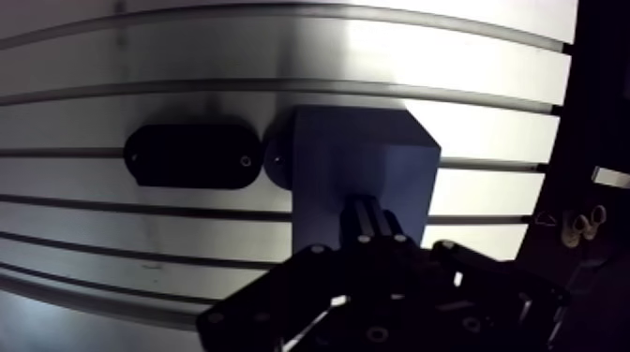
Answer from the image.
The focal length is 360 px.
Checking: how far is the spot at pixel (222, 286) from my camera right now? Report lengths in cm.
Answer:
about 30.8 cm
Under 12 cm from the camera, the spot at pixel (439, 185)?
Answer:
no
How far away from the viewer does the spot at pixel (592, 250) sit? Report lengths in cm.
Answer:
about 150.7 cm
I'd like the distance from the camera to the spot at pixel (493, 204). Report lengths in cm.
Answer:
about 26.4 cm
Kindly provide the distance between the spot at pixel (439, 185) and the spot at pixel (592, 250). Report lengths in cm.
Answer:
about 202.5 cm
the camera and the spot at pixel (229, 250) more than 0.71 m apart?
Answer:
no
